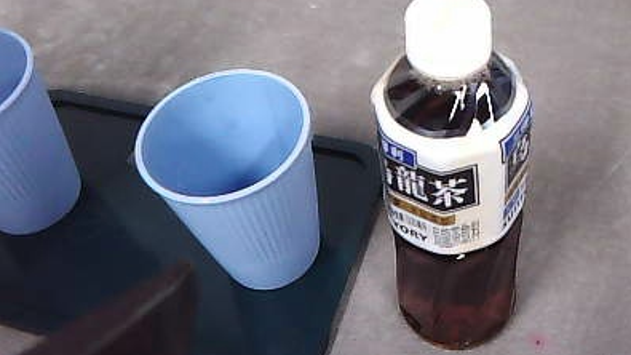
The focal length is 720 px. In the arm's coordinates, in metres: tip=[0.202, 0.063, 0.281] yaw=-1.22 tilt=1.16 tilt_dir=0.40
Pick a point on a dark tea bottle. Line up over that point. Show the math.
Dark tea bottle: at (451, 103)
Going straight down, the gripper lands: below the picture
Offset right in the picture ~ 0.003 m
Offset up in the picture ~ 0.116 m
Picture right, in the arm's axes = (cos(yaw), sin(yaw)) = (cos(-1.22), sin(-1.22)) = (0.344, -0.939)
Picture up, in the arm's axes = (-sin(yaw), cos(yaw)) = (0.939, 0.344)
Move = offset right * picture right + offset up * picture up = 0.003 * (0.344, -0.939) + 0.116 * (0.939, 0.344) = (0.110, 0.037) m
Goal = tip + move = (0.202, 0.063) + (0.110, 0.037) = (0.312, 0.100) m
Length of the move = sqrt(0.110**2 + 0.037**2) = 0.116 m
Lined up already (within 0.02 m)? 0.116 >= 0.02, so no
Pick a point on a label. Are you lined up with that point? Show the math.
Label: at (456, 189)
Going straight down, the gripper lands: below the picture
Offset right in the picture ~ 0.002 m
Offset up in the picture ~ 0.105 m
Picture right, in the arm's axes = (cos(yaw), sin(yaw)) = (cos(-1.22), sin(-1.22)) = (0.344, -0.939)
Picture up, in the arm's axes = (-sin(yaw), cos(yaw)) = (0.939, 0.344)
Move = offset right * picture right + offset up * picture up = 0.002 * (0.344, -0.939) + 0.105 * (0.939, 0.344) = (0.099, 0.034) m
Goal = tip + move = (0.202, 0.063) + (0.099, 0.034) = (0.301, 0.097) m
Length of the move = sqrt(0.099**2 + 0.034**2) = 0.105 m
Lined up (within 0.02 m)? 0.105 >= 0.02, so no
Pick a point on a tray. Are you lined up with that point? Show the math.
Tray: at (264, 341)
Going straight down, the gripper lands: below the picture
Offset right in the picture ~ -0.108 m
Offset up in the picture ~ 0.116 m
Picture right, in the arm's axes = (cos(yaw), sin(yaw)) = (cos(-1.22), sin(-1.22)) = (0.344, -0.939)
Picture up, in the arm's axes = (-sin(yaw), cos(yaw)) = (0.939, 0.344)
Move = offset right * picture right + offset up * picture up = -0.108 * (0.344, -0.939) + 0.116 * (0.939, 0.344) = (0.072, 0.141) m
Goal = tip + move = (0.202, 0.063) + (0.072, 0.141) = (0.274, 0.204) m
Length of the move = sqrt(0.072**2 + 0.141**2) = 0.158 m
Lined up (within 0.02 m)? 0.158 >= 0.02, so no
